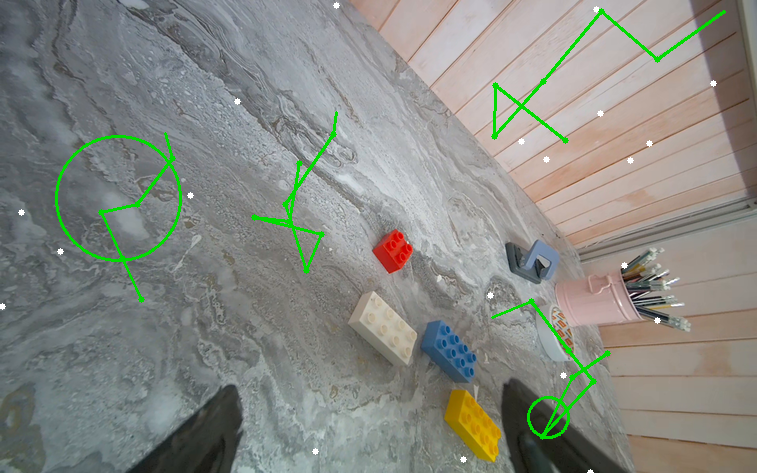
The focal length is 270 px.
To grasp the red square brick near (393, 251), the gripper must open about 3.7cm.
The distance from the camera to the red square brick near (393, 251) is 28.2cm.
